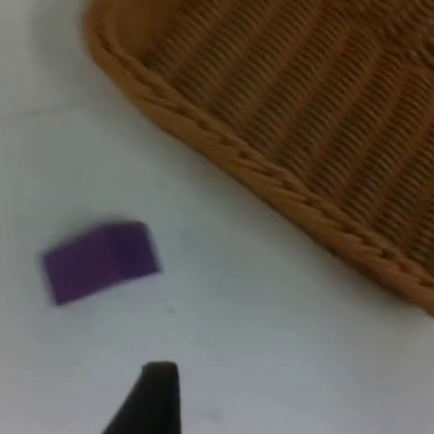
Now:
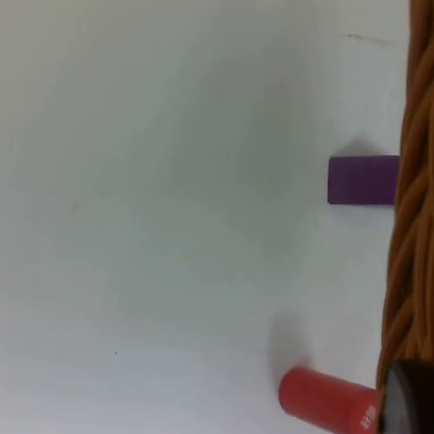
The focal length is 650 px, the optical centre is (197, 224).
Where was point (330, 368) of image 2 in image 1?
out of view
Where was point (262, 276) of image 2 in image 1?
[2, 411]
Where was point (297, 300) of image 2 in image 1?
[62, 419]
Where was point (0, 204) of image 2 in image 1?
out of view
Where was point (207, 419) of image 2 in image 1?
out of view
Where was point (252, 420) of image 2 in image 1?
out of view
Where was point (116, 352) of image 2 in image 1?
out of view
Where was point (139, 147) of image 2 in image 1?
out of view
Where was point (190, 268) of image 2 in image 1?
out of view
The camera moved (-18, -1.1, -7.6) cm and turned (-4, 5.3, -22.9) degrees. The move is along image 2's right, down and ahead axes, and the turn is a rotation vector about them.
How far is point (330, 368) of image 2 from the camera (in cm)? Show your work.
In image 1: out of view, so can't triangulate
Depth ≈ 39.8 cm
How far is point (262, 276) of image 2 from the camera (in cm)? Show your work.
In image 1: (2, 411)
Lens distortion: small
Without the rotation = (2, 411) rotated by (4, -5.3, 22.9) degrees = (-112, 266)
Disparity in x = -112 − 262 = -374 px
Pixels from centre = -112 − 197 = -309 px
Depth = (focal length × move right − pixels from centre × move ahead) / disparity = (650 × (-18) − (-309) × (-7.6)) / (-374) = (-11700 − 2348.4) / (-374) = -14048.4 / (-374) = 37.6 cm
